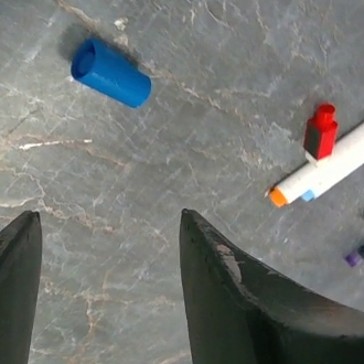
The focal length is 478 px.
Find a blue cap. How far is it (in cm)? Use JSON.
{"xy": [111, 75], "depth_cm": 17.9}
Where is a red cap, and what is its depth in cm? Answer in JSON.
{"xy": [321, 132], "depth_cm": 26.0}
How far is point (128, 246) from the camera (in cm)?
28.0
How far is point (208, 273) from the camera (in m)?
0.10
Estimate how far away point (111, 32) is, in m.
0.18
